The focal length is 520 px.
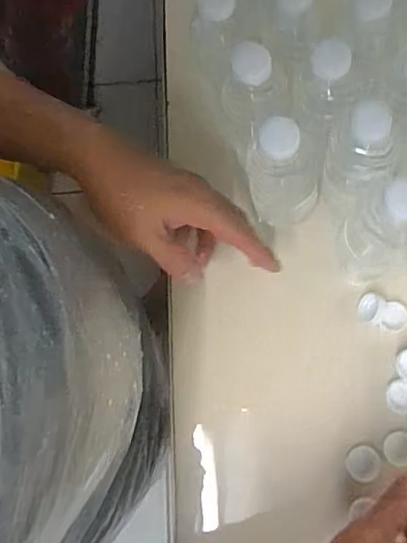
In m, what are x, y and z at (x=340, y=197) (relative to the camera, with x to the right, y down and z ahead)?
(0.121, -0.066, 0.432)

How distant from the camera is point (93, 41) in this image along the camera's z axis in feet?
5.018

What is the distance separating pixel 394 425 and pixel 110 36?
4.764ft

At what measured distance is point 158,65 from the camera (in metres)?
1.499

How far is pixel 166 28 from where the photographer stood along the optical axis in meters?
0.635

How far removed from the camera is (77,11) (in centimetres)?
147.4

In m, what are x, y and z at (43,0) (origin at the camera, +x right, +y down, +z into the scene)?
(-0.428, -0.749, 1.441)

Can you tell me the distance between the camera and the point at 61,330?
11.30 inches

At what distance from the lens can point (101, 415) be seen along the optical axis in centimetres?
31.6

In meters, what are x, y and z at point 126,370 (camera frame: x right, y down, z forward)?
(-0.047, 0.063, 0.357)

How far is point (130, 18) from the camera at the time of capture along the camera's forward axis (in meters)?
1.504

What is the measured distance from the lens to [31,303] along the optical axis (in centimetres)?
27.6

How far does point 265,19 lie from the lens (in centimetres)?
38.0
